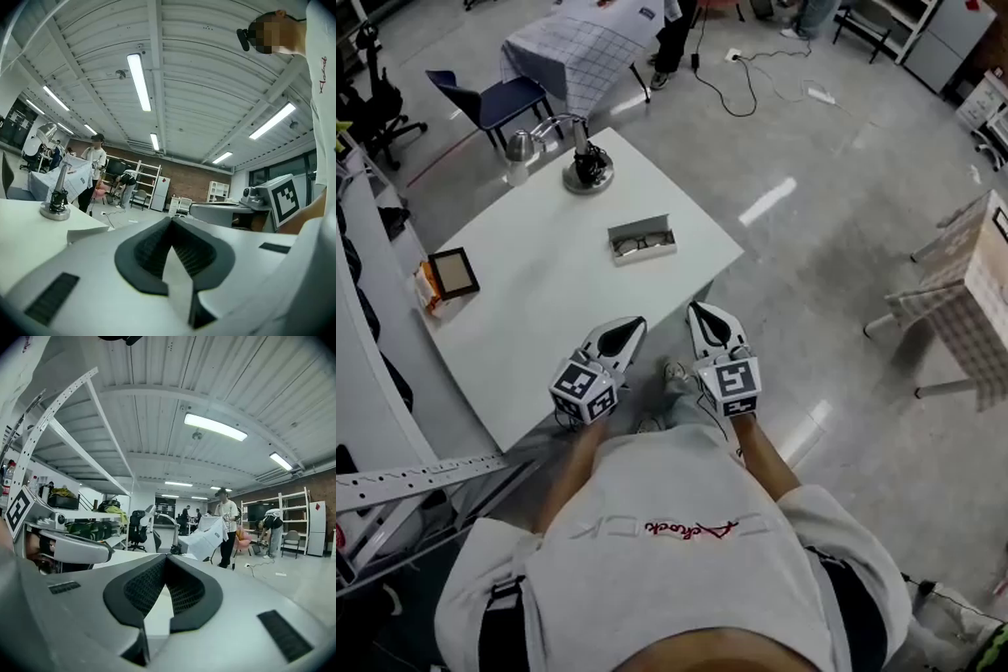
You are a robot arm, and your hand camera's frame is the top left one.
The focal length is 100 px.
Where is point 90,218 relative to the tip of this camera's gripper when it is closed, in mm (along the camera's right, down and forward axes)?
(-431, 223, 313)

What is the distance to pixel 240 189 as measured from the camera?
3974 millimetres

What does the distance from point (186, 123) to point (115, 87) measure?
6.688ft

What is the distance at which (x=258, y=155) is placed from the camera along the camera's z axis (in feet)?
9.621

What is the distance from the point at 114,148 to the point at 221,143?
4980 mm

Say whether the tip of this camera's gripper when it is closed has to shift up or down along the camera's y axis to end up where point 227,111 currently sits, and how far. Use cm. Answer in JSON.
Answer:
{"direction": "up", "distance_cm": 130.1}

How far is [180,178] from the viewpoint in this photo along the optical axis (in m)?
4.676

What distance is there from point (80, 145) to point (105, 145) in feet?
5.198

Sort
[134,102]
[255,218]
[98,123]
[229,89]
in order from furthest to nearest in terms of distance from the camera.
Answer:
[98,123] > [134,102] > [229,89] > [255,218]

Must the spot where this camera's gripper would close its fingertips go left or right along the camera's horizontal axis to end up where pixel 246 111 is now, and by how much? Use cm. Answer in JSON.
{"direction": "right", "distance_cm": 164.6}

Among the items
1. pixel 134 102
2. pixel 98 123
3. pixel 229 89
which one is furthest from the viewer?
pixel 98 123

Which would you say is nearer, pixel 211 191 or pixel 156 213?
pixel 156 213

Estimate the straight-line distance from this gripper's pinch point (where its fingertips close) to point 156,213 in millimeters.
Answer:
3876

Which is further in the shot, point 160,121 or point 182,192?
point 182,192

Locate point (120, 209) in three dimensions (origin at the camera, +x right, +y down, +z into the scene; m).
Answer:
(-1.528, 1.317, 2.886)

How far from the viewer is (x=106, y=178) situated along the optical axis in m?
4.396

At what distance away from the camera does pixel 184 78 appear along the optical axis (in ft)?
4.480

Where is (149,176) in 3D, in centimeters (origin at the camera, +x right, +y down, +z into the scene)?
(-84.2, 37.0, 440.2)

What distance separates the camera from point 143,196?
11.781ft

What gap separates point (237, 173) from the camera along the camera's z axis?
4.402 m

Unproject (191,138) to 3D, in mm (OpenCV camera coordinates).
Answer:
(810, -1023, 3319)

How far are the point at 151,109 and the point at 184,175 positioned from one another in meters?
3.433

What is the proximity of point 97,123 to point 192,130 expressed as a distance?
3985mm

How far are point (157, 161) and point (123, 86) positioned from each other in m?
3.453

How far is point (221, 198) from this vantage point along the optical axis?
448.6cm

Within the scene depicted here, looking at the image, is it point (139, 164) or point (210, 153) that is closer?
point (210, 153)

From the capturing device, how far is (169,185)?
15.060 ft
